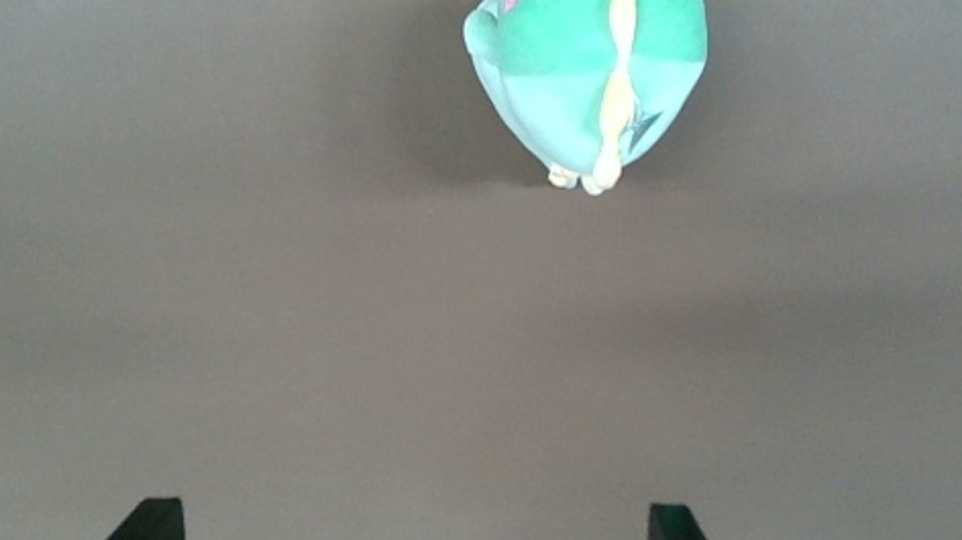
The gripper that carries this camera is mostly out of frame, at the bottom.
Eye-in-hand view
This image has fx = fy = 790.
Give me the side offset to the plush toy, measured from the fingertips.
Right 6.2 centimeters.

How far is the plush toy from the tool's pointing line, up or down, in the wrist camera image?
Up 12.1 centimeters.

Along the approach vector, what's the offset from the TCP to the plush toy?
Around 20.8 centimeters.

